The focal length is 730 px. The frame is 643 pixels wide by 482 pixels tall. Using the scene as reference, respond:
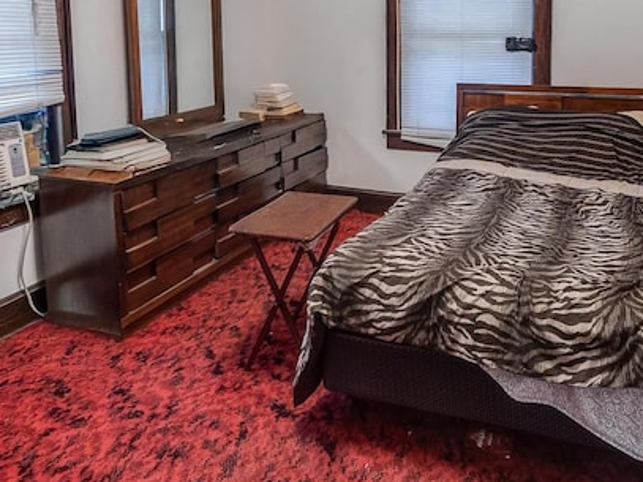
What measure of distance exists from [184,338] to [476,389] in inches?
55.1

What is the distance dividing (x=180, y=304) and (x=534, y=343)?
75.1 inches

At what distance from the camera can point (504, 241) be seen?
2457 millimetres

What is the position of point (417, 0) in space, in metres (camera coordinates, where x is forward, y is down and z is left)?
(4.32, -1.45, -0.58)

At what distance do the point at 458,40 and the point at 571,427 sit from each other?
2.83 m

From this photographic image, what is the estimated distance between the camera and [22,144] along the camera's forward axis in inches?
120

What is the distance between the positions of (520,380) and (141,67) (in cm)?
254

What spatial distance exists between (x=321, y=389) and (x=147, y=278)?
1.02 metres

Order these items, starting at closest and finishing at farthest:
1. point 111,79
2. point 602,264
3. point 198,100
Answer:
1. point 602,264
2. point 111,79
3. point 198,100

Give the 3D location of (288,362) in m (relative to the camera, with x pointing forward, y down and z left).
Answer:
(2.83, 0.47, 0.13)

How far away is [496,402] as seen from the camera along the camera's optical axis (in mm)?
2103

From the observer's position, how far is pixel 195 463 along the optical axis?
2.22 meters

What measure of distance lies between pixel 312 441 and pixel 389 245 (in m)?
0.67

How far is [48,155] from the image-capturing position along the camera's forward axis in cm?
324

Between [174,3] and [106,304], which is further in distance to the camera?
[174,3]

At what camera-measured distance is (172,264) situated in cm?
334

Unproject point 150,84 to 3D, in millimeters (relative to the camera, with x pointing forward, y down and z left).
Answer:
(3763, -815, 888)

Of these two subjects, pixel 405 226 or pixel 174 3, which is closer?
pixel 405 226

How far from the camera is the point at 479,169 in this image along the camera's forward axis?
11.1 ft

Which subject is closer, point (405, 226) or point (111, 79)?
point (405, 226)

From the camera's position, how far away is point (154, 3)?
3.71 meters

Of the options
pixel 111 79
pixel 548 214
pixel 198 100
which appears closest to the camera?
pixel 548 214

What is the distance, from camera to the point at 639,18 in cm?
380
